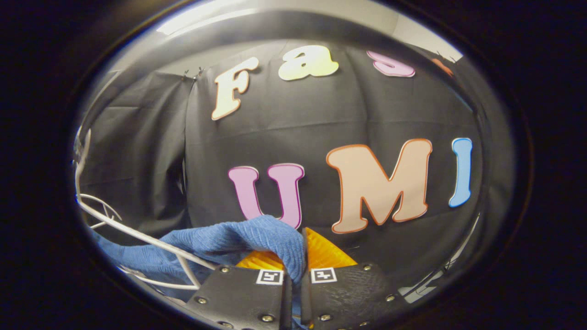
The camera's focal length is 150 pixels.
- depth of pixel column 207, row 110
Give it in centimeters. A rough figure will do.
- roughly 62 cm
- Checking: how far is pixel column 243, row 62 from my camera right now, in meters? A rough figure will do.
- roughly 0.55 m
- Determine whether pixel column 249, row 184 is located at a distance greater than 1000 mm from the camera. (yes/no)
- no
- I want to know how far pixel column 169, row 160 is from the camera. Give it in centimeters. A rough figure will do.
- roughly 54 cm
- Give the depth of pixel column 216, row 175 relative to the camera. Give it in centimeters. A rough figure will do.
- roughly 57 cm
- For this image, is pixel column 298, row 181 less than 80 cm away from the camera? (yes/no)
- yes
